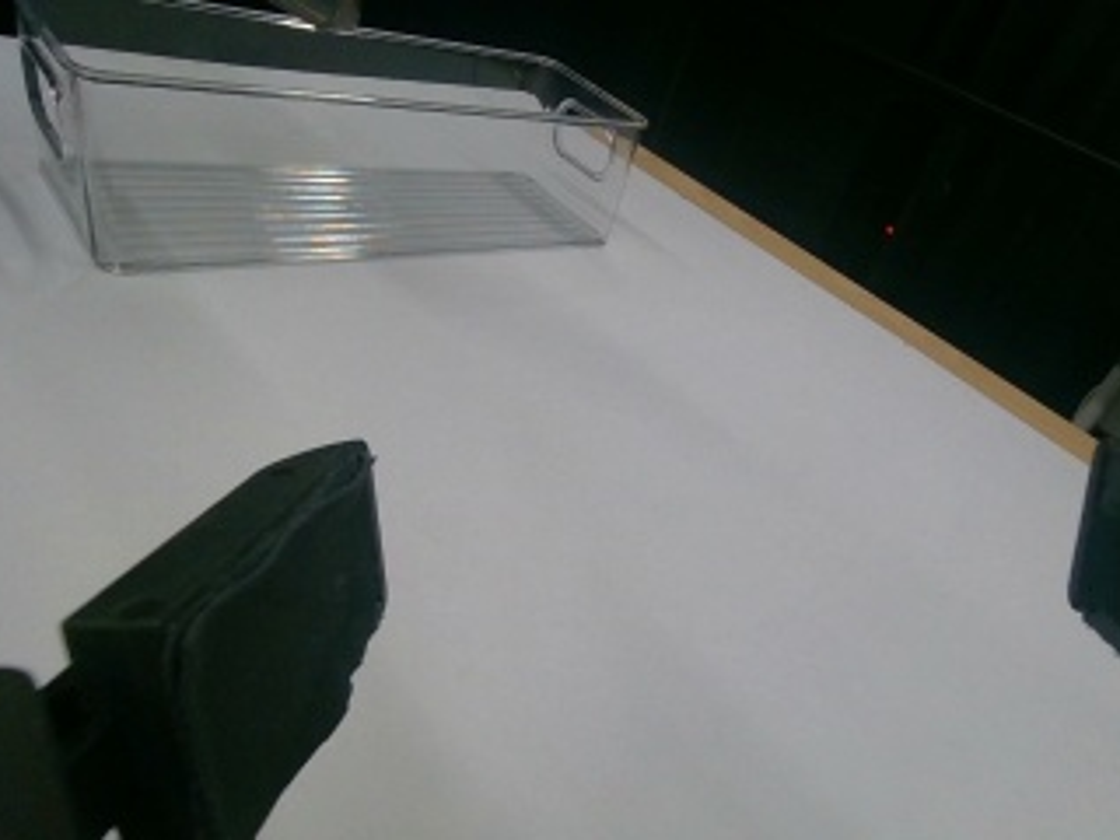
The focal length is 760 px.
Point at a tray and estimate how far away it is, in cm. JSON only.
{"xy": [260, 138], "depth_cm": 29.6}
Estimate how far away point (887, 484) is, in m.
0.33
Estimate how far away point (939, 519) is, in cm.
32.5
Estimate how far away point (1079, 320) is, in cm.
158.4
